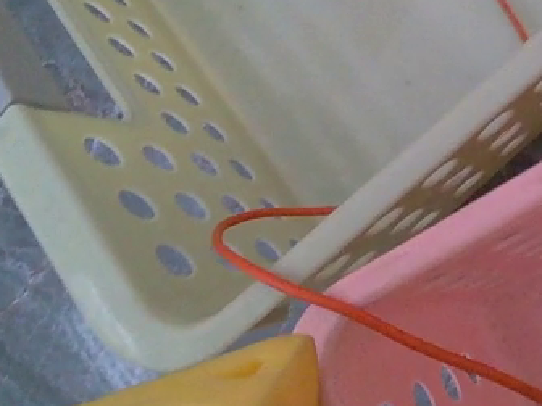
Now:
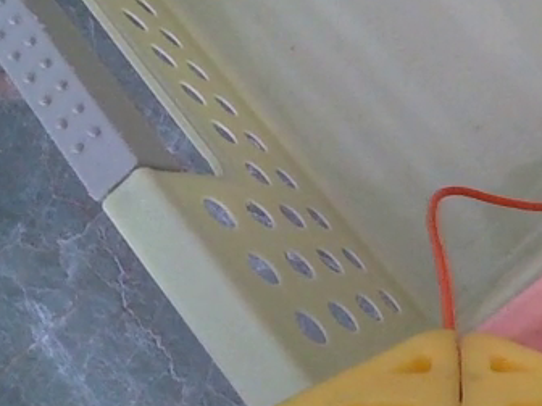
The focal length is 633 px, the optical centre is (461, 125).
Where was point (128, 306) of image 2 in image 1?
hidden
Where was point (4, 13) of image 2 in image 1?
out of view
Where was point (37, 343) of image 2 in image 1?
[19, 299]
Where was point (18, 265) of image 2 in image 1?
[2, 226]
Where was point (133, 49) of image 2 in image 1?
[63, 4]
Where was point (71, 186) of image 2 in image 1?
hidden
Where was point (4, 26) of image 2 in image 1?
out of view
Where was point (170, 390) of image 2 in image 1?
hidden
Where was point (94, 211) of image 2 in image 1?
hidden
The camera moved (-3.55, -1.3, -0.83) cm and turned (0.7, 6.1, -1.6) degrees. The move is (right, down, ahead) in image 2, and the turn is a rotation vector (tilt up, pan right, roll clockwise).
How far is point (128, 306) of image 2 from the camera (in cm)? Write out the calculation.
Same point in image 1: hidden, so can't triangulate
Depth ≈ 19.6 cm
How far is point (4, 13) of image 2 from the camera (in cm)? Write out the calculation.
Same point in image 1: out of view, so can't triangulate
Depth ≈ 12.6 cm
